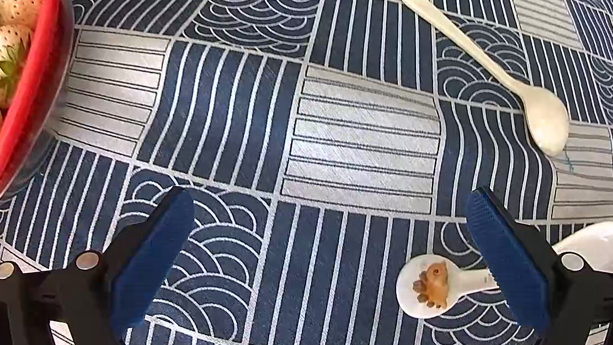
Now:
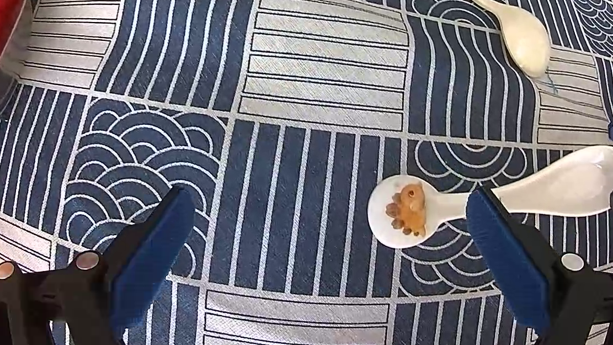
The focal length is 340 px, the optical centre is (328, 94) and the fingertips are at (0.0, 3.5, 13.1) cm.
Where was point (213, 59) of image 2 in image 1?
[256, 140]
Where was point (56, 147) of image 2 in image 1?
[96, 210]
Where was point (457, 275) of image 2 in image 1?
[471, 340]
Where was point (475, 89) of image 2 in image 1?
[498, 172]
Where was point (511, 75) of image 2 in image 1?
[531, 157]
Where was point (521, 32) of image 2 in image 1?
[543, 113]
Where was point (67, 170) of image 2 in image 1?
[109, 233]
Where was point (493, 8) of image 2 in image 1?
[518, 89]
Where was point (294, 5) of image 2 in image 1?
[335, 91]
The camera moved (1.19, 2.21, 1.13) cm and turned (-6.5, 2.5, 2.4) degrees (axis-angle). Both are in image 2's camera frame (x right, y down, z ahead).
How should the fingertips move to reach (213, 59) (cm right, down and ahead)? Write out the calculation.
Match in image 1: (256, 140)
Lens distortion: small
Without the rotation = (256, 140) rotated by (6.5, -2.5, -2.4) degrees = (242, 105)
Disparity in y = 105 - 59 = 46 px
Pixels from centre = 105 - 94 = 11 px
Depth = (focal length * move down - pixels from centre * move ahead) / disparity = (340 * 2.21 - 11 * 1.13) / 46 = (751.4 - 12.43) / 46 = 738.97 / 46 = 16.1 cm
Right of the camera ≈ -5.7 cm
Down from the camera ≈ -1.7 cm
Offset = (right, down, depth) - fingertips = (-5.7, -1.7, 16.1) - (0.0, 3.5, 13.1) = (-5.7, -5.2, 3.0) cm
Is that point where the fingertips would close? no
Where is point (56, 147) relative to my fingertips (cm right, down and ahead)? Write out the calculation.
Match in image 1: (96, 210)
Lens distortion: too large to triangulate
Depth ≈ 12.3 cm
Right of the camera ≈ -13.1 cm
Down from the camera ≈ 2.6 cm
Offset = (right, down, depth) - fingertips = (-13.1, 2.6, 12.3) - (0.0, 3.5, 13.1) = (-13.1, -0.9, -0.8) cm
Is that point where the fingertips would close? no
